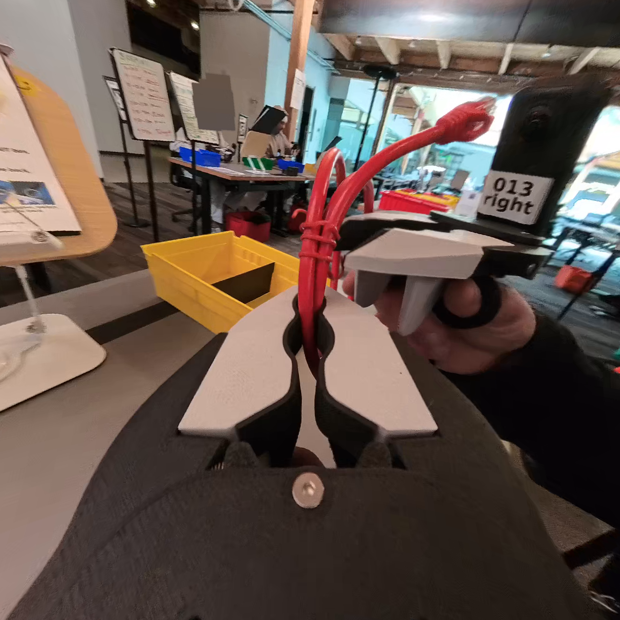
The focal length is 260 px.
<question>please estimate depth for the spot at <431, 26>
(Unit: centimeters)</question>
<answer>The spot at <431, 26> sits about 305.7 cm away.</answer>
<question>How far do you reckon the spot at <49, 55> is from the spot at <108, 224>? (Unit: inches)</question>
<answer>It comes to 185.3 in.</answer>
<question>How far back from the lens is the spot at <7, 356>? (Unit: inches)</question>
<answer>The spot at <7, 356> sits about 13.1 in away.</answer>
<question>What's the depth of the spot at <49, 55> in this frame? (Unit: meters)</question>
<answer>Approximately 2.962 m.</answer>
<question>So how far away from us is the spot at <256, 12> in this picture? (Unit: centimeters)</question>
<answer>Estimated at 452.6 cm.</answer>
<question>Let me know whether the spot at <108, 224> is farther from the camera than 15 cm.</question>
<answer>yes</answer>
